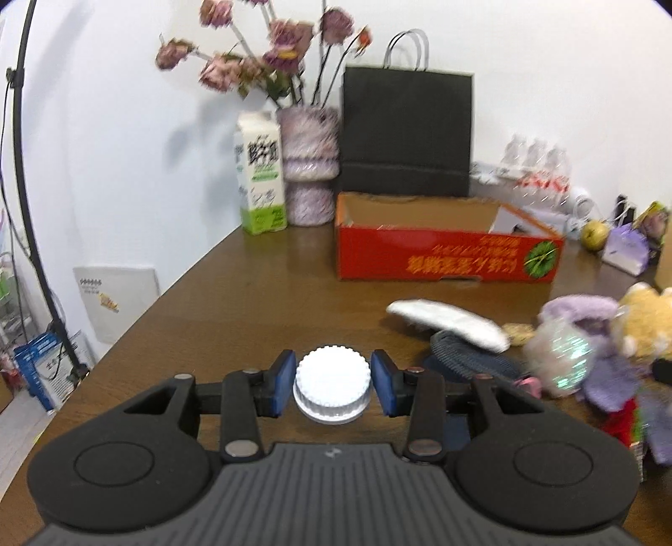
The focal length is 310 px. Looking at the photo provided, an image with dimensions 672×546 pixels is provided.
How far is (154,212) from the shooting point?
2.471 ft

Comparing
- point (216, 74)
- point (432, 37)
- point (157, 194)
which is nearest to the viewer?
point (216, 74)

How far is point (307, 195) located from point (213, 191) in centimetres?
28.0

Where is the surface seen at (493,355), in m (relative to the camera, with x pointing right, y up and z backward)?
(0.128, -0.061, -0.225)

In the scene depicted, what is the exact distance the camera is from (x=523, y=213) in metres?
0.471

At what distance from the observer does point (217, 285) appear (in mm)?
385

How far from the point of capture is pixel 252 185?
54.0cm

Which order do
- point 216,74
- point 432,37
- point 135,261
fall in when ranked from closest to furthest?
point 216,74
point 432,37
point 135,261

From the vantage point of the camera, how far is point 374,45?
546 mm

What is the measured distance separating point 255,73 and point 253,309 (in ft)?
1.481

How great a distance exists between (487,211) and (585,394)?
1.490ft

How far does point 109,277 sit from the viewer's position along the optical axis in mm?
848

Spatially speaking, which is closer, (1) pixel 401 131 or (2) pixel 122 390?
(2) pixel 122 390

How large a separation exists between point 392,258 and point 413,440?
324 millimetres

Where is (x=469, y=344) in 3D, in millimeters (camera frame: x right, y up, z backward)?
(109, -52, -232)

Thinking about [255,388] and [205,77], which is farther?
[205,77]

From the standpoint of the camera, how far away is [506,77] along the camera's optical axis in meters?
0.538

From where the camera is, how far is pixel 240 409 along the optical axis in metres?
0.076

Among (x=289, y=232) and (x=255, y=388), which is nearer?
(x=255, y=388)

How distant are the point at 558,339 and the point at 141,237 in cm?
96.0

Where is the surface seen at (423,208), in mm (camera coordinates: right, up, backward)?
(170, 137, -569)

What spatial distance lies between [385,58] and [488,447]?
72.8cm

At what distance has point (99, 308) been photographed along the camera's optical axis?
35.80 inches
